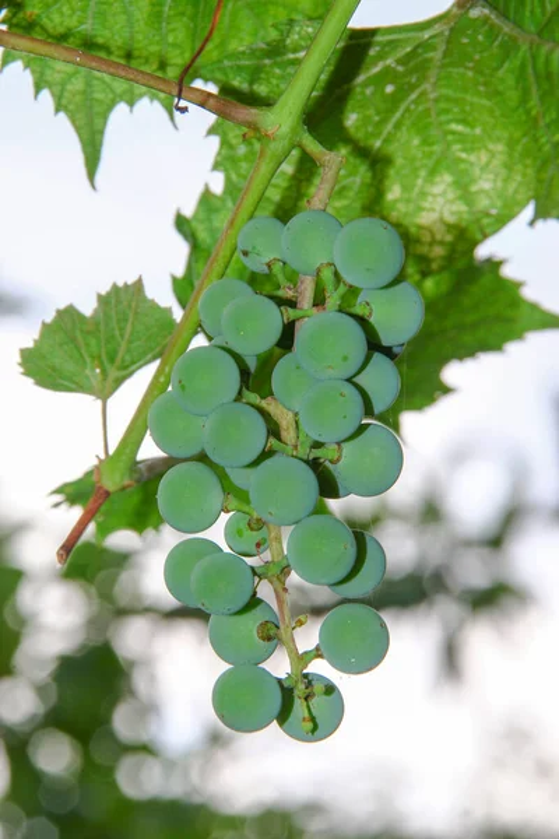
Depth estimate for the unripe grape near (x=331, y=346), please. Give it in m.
0.284m

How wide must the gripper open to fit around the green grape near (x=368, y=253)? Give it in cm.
1.4cm

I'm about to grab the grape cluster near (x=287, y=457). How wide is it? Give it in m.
0.052m

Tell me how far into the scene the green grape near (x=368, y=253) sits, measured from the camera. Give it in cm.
28.9cm

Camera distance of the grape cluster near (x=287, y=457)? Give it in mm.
291mm

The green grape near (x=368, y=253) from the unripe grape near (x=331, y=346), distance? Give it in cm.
2.1cm

